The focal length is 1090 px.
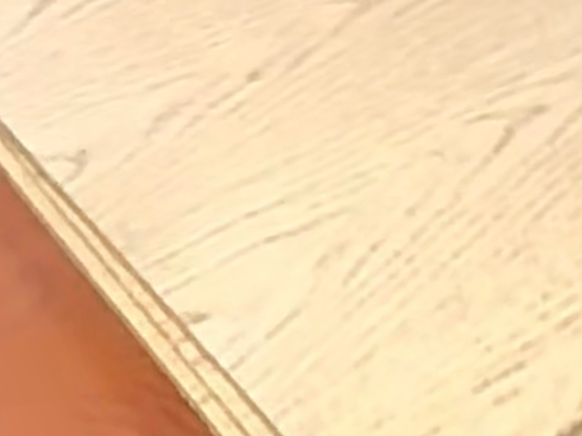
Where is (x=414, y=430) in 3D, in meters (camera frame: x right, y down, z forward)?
(0.058, 0.099, 0.508)

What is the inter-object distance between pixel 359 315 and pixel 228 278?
0.07 meters

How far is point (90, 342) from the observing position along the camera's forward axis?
0.67m

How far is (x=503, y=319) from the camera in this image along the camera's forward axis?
1.794ft

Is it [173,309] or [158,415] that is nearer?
[173,309]

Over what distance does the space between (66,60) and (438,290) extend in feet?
0.87

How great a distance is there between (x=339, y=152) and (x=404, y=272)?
88 millimetres

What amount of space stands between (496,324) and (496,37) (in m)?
0.23

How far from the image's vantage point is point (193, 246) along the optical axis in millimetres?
578

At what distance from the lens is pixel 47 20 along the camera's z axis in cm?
68.8

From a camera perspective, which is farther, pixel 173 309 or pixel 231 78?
pixel 231 78

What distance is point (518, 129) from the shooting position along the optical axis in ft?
2.09

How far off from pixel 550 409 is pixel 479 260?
95mm

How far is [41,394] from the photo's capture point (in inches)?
25.49

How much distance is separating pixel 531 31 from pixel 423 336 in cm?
25.2

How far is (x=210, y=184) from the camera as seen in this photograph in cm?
60.6

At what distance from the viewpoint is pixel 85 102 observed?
2.133ft

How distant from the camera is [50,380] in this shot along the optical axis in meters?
0.65

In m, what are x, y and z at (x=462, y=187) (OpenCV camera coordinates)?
(0.097, -0.017, 0.609)

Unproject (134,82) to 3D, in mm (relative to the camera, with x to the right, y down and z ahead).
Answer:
(-89, -79, 657)
